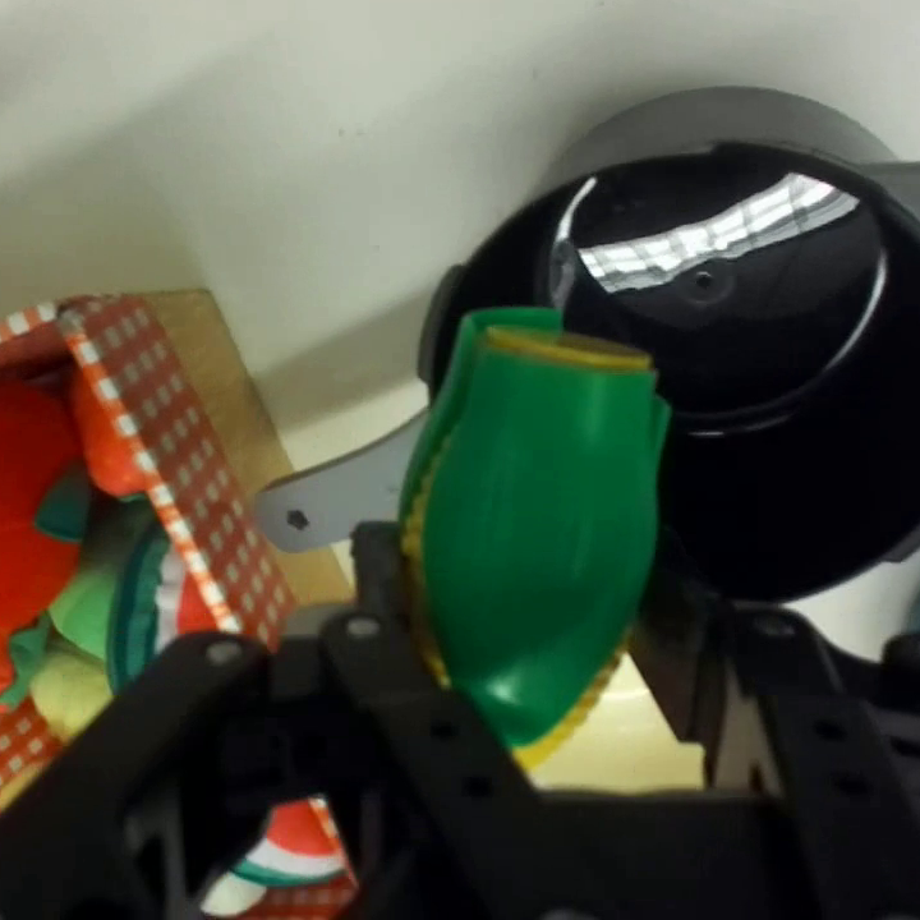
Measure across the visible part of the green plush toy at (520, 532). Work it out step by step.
Real span ≈ 3.8 cm
Endpoints: (401, 495), (647, 572)
Span in pixels = √((647 − 401)² + (572 − 495)²) = 258 px
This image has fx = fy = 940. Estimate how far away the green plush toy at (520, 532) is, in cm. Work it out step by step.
Depth = focal length × real span ÷ span in pixels = 940 × 3.8 ÷ 258 = 13.8 cm
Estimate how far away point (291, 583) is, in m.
0.307
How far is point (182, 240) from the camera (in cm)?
32.3
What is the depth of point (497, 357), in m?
0.136
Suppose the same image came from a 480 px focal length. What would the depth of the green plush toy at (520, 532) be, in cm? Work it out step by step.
Depth = focal length × real span ÷ span in pixels = 480 × 3.8 ÷ 258 = 7.1 cm
